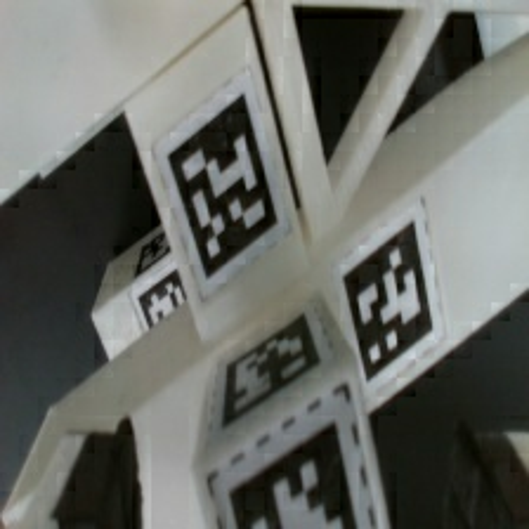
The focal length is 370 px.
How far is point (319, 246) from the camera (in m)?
0.102
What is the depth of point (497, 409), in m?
0.233
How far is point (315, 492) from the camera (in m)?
0.067
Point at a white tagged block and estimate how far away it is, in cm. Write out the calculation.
Location: (289, 445)
Edge pixels: (209, 442), (364, 411)
Size in the image = √((364 - 209)² + (442 - 411)²) = 158 px
Actual size ≈ 2.8 cm
Depth = focal length × actual size / size in the image = 370 × 2.8 / 158 = 6.6 cm
